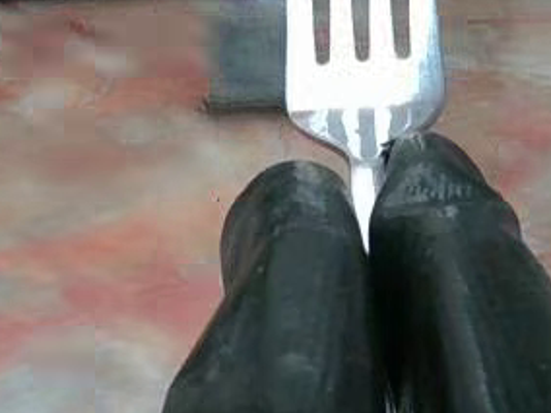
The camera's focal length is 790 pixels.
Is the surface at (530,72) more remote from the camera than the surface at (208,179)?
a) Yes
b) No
a) Yes
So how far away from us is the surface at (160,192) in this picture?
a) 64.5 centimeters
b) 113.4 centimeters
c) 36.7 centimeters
c) 36.7 centimeters
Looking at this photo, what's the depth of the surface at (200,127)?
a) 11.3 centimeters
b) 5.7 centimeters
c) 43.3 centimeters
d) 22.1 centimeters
c) 43.3 centimeters
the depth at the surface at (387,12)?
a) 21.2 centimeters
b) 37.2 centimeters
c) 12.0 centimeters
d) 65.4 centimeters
c) 12.0 centimeters
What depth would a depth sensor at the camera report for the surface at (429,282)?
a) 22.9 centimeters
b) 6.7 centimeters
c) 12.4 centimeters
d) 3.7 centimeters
b) 6.7 centimeters
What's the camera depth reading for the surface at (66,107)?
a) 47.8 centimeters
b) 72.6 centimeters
a) 47.8 centimeters
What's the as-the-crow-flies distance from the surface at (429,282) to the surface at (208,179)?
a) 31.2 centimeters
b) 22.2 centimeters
a) 31.2 centimeters
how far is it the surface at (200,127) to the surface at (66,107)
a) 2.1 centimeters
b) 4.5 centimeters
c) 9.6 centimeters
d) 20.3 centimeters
c) 9.6 centimeters
